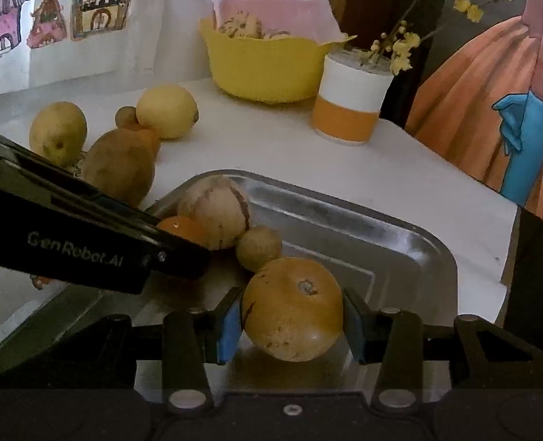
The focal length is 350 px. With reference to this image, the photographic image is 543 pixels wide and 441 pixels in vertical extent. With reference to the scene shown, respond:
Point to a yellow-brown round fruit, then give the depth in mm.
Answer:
[292,308], 117 mm

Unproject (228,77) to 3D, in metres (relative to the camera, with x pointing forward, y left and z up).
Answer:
(0.422, 0.056, 0.179)

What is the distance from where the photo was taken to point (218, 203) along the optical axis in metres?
0.203

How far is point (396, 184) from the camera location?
1.132 ft

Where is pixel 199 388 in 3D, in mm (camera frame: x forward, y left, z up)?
(62, 14, -32)

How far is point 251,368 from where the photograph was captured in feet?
0.516

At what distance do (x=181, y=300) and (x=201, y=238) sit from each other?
3.6 cm

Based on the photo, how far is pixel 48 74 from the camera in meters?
0.316

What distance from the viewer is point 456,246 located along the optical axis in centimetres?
27.8

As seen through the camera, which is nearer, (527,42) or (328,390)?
(328,390)

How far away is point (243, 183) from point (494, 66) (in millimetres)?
551

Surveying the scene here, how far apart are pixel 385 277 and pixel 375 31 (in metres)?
0.536

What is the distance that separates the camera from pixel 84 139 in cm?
26.1

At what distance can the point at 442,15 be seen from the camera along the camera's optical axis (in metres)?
0.539

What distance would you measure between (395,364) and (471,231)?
0.287 metres

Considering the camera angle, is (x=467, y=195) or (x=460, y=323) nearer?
(x=460, y=323)

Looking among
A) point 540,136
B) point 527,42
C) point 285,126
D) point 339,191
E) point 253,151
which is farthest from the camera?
point 540,136

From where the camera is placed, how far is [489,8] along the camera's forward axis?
1.558 feet
